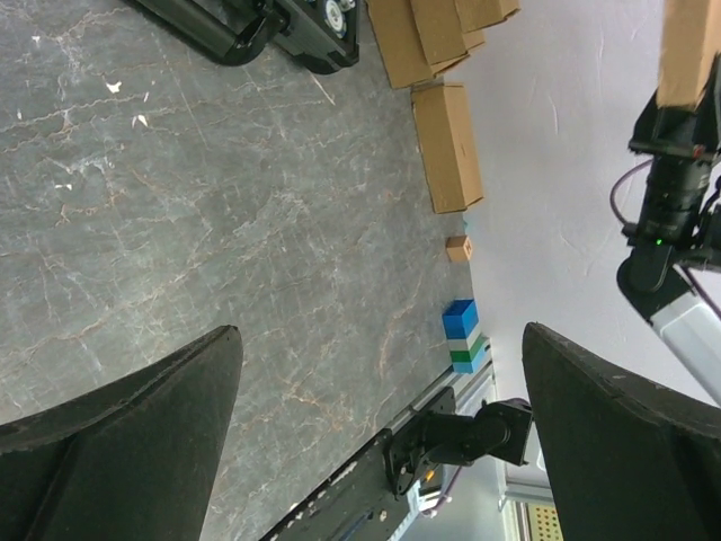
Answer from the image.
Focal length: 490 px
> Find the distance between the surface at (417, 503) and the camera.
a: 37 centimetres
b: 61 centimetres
b
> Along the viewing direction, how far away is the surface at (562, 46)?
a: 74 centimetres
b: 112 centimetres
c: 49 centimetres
a
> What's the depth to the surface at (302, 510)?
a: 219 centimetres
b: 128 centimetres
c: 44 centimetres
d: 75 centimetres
c
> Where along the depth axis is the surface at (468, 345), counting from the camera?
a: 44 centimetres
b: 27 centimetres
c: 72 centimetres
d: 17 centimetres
c
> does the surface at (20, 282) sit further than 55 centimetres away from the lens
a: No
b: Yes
a
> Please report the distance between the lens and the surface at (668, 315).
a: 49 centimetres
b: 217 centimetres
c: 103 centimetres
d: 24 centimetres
a
